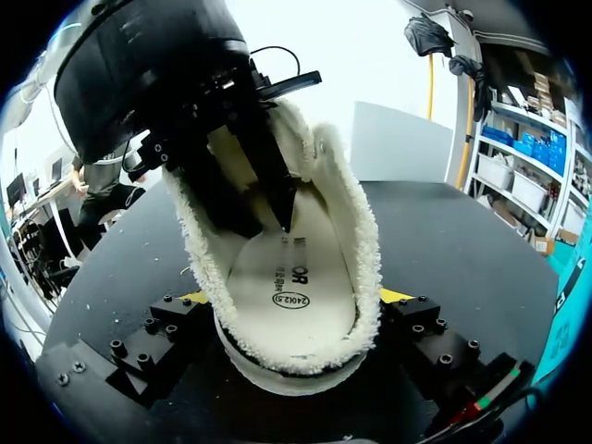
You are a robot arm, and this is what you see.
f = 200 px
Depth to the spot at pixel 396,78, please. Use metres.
1.041

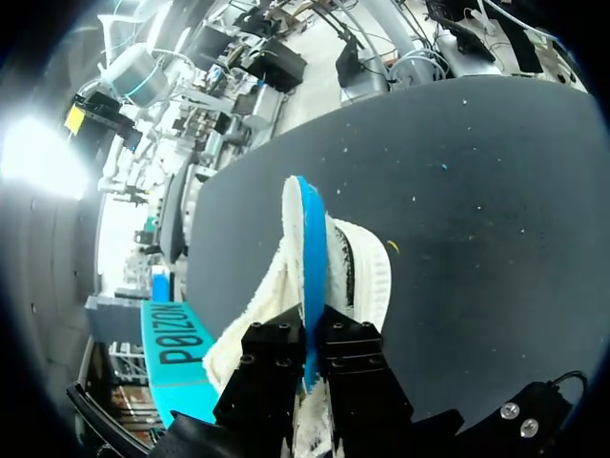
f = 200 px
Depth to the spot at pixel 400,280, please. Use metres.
0.131

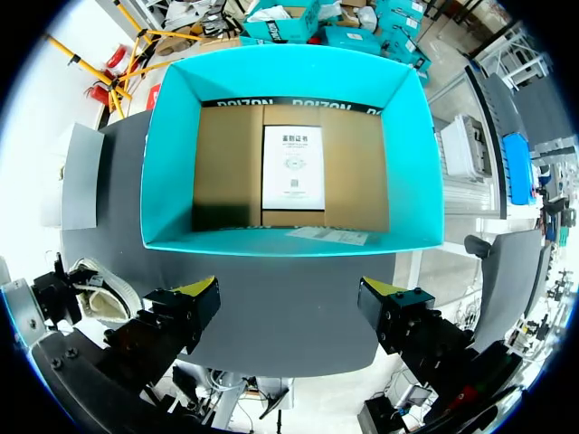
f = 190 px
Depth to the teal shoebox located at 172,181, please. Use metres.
0.262

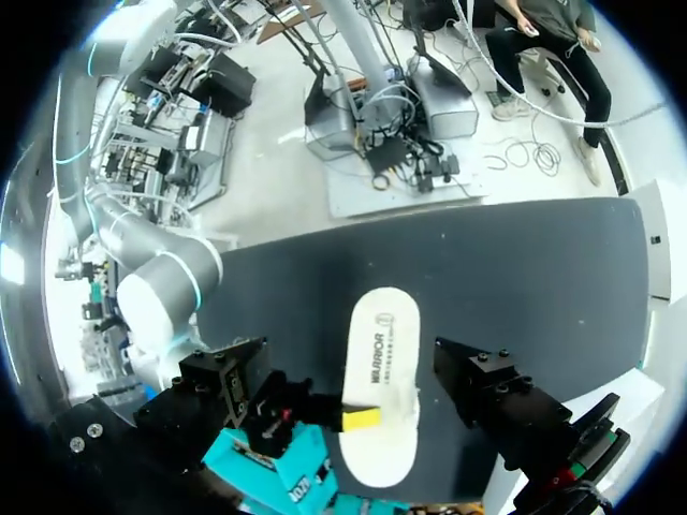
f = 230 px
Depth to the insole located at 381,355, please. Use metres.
0.199

